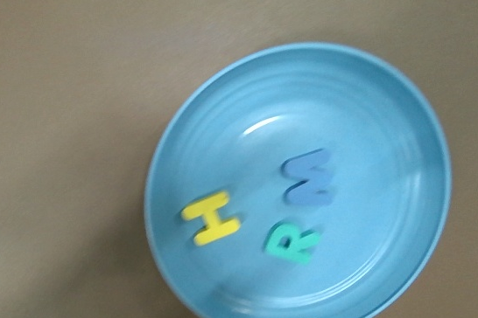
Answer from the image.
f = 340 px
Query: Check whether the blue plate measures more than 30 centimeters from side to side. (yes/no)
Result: No
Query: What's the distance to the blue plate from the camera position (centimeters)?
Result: 24.3
